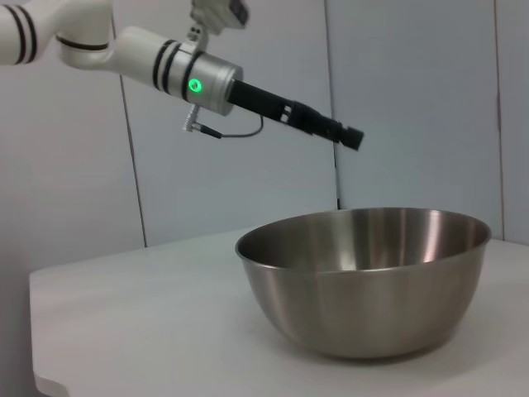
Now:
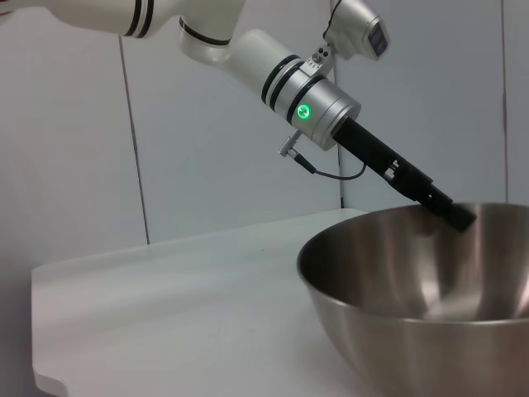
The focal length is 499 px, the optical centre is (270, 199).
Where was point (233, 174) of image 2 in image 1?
[230, 176]
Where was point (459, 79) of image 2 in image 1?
[453, 80]
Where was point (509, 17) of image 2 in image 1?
[502, 18]
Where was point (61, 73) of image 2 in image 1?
[58, 77]
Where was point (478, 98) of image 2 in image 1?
[472, 99]
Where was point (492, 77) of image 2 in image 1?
[486, 77]
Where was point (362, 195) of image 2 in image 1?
[359, 196]
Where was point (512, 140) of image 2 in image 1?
[507, 139]
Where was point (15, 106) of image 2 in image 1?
[12, 110]
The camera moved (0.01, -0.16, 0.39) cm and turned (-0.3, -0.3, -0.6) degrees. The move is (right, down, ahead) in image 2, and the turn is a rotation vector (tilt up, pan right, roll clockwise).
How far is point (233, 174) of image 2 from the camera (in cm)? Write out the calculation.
In image 1: (230, 176)
Lens distortion: small
Corrected for the turn = (230, 176) rotated by (0.3, 0.3, 0.6) degrees = (233, 173)
Disparity in y = 173 − 174 = -1 px, too small to triangulate
Depth ≈ 91.1 cm
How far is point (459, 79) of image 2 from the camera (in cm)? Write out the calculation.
In image 1: (453, 80)
Lens distortion: small
Corrected for the turn = (453, 80) rotated by (0.3, 0.3, 0.6) degrees = (457, 79)
Disparity in x = 457 − 459 = -2 px, too small to triangulate
Depth ≈ 70.8 cm
